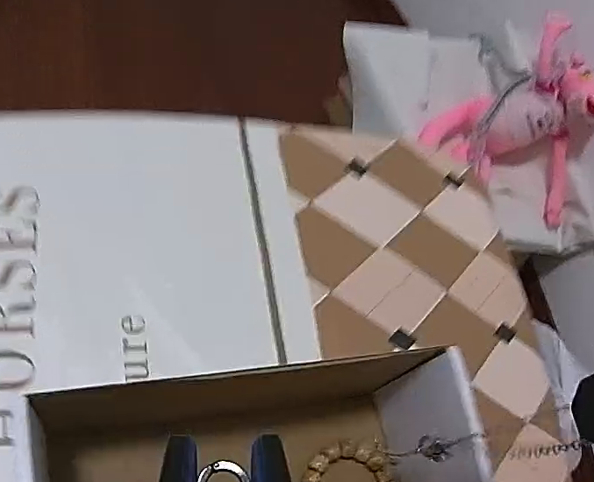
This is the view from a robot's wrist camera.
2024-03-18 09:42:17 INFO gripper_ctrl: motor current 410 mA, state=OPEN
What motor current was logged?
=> 410 mA
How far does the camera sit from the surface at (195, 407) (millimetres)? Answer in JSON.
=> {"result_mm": 216}
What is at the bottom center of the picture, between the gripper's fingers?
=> It is a silver metal ring.
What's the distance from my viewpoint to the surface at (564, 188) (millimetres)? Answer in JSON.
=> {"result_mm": 817}
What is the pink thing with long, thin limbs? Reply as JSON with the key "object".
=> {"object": "plush toy"}
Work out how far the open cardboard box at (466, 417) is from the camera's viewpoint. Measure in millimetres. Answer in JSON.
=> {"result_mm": 214}
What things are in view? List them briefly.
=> Open box, beaded bracelet, metal ring, chain, pink plush toy, book with diamond pattern, gripper fingers
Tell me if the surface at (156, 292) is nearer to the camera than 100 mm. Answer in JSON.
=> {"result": false}
